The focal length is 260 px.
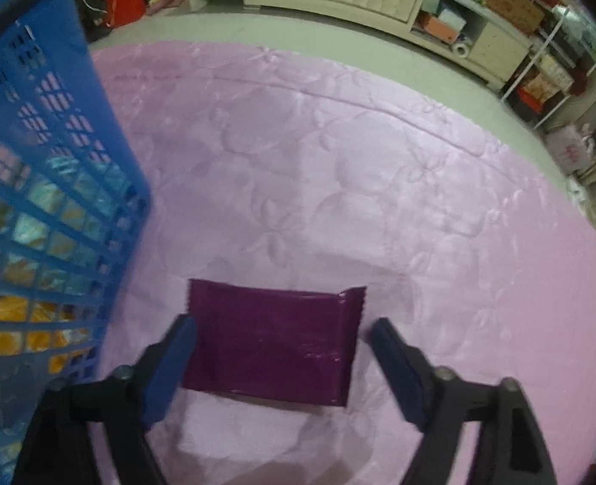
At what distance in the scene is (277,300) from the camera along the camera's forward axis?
4.13 inches

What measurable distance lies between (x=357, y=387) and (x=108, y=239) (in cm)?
12.8

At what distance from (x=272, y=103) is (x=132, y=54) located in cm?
15.8

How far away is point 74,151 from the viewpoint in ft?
0.187

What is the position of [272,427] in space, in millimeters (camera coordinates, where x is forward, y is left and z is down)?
(90, 10, 78)

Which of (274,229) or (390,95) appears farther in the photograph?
(390,95)

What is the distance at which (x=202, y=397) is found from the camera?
0.091 metres

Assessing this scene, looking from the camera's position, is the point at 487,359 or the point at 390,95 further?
the point at 390,95

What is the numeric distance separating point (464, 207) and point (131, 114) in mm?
217

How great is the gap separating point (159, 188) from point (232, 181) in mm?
38

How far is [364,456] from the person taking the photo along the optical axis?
0.089m

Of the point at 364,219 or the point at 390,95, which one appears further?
the point at 390,95

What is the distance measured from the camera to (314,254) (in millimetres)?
115

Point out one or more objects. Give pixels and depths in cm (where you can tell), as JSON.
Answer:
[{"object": "dark purple packet", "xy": [274, 339], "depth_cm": 10.1}, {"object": "pink quilted cloth", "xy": [367, 152], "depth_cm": 13.5}, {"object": "basket", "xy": [47, 109]}]

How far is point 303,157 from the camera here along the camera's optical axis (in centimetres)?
13.0

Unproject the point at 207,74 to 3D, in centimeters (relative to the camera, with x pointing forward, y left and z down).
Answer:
(14.5, 6.1, -11.7)

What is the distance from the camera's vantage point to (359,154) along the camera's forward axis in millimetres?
134

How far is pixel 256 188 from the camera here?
12.2cm
